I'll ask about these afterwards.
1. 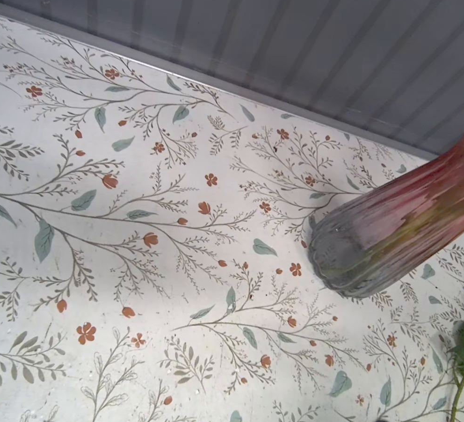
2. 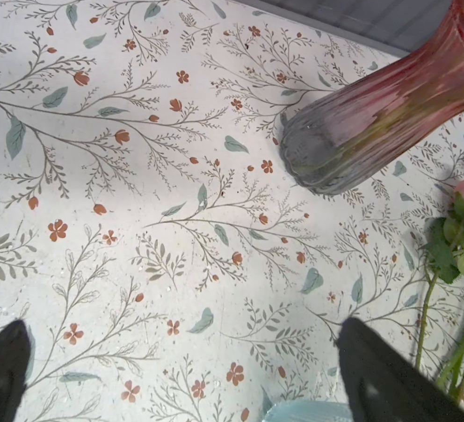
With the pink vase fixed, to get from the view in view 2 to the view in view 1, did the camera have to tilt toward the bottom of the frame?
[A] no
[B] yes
A
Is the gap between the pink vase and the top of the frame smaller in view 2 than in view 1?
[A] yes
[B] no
A
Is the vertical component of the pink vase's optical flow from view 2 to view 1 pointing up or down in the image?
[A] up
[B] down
B
